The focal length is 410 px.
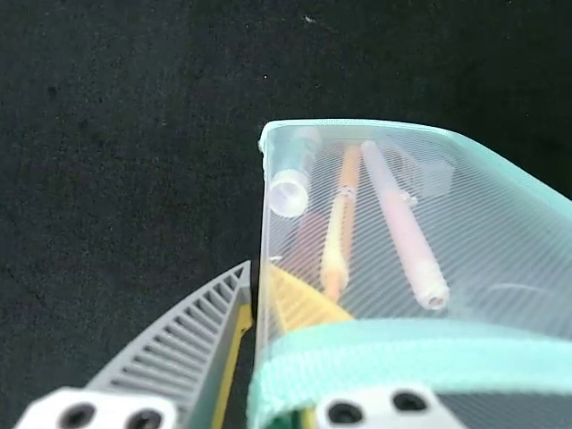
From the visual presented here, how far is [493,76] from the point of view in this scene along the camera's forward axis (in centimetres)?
23.2

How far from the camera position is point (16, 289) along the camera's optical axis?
0.240m

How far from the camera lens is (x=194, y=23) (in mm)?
228

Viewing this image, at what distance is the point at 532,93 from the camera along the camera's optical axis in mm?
233

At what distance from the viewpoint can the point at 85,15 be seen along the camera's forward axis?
227 millimetres

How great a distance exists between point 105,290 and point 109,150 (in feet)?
0.269

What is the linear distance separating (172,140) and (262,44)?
75mm

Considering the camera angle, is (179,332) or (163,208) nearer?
(179,332)

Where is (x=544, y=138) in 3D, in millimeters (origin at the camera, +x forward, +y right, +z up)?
(236, 155, 41)

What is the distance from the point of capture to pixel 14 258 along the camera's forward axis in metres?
0.238

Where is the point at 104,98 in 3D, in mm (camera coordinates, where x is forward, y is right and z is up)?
(231, -97, 63)

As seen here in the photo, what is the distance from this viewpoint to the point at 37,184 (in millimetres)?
234

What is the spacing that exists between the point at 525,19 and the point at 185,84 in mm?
196

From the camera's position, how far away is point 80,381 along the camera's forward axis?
0.245 meters

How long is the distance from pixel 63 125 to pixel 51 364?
14.1 centimetres

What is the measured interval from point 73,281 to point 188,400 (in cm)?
19.2

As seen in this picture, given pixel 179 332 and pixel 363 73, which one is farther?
pixel 363 73

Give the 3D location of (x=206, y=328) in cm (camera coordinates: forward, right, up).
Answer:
(9.6, -1.6, -2.8)

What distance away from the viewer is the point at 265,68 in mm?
230

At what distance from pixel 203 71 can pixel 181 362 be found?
18.2 centimetres
